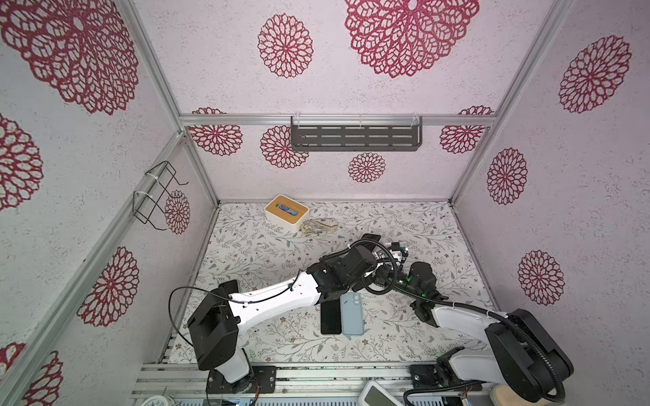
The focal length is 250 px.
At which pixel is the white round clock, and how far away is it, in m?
(158, 400), 0.694 m
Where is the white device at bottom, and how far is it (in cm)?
(372, 394), 69.8 cm
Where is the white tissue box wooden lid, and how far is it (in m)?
(289, 215), 1.106 m
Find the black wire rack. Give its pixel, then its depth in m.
(144, 203), 0.740 m
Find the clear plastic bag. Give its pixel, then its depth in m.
(313, 227), 1.100 m
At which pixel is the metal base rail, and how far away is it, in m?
(172, 384), 0.761 m
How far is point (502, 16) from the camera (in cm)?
72.7
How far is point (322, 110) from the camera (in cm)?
93.4
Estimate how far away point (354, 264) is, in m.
0.57
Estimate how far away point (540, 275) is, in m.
0.80
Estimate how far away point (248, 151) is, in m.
1.06
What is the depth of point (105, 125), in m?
0.64
